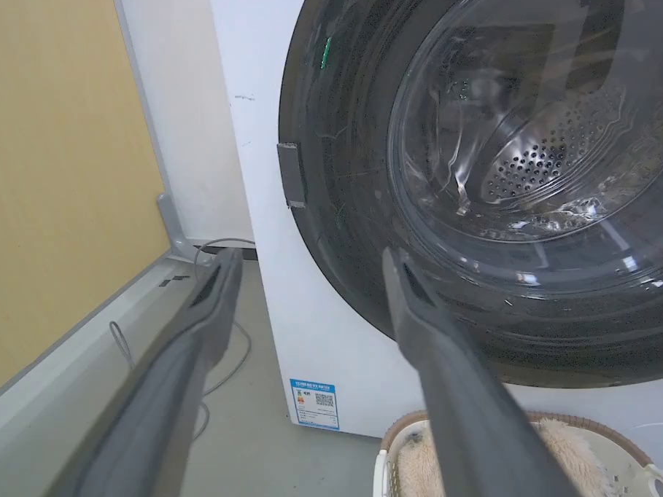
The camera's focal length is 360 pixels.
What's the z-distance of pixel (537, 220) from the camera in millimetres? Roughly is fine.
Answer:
386 millimetres from the camera.
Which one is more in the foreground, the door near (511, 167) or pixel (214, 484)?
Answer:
The door near (511, 167), by the look of it.
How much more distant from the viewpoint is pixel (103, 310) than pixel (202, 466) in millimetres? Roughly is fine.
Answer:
My estimate is 291 millimetres.
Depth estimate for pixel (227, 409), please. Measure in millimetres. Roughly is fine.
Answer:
674 millimetres.
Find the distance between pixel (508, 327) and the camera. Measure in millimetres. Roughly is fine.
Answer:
I'd say 389 millimetres.
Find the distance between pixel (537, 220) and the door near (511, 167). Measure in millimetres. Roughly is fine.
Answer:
About 67 millimetres.
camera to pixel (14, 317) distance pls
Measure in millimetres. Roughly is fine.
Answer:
I'd say 658 millimetres.
